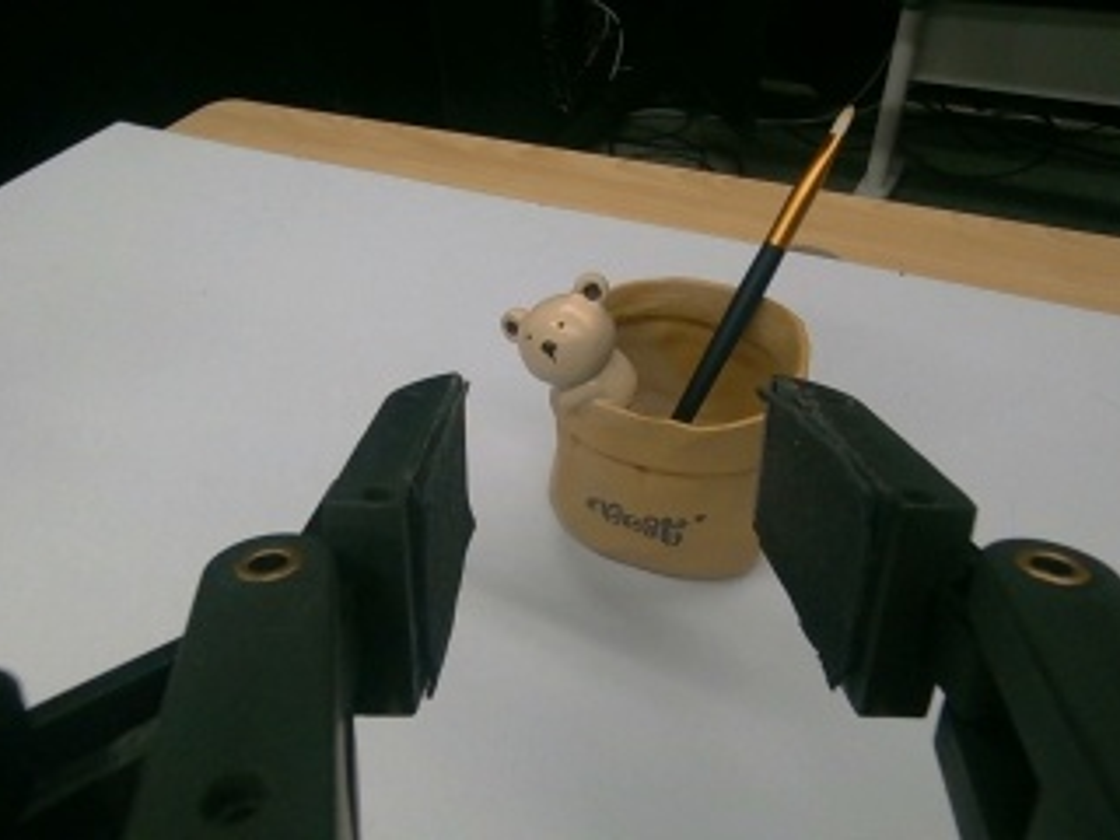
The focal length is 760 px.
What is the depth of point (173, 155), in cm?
55.6
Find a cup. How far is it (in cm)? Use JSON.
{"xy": [652, 474], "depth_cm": 22.3}
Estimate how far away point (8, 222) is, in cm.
51.1
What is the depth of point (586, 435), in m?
0.227
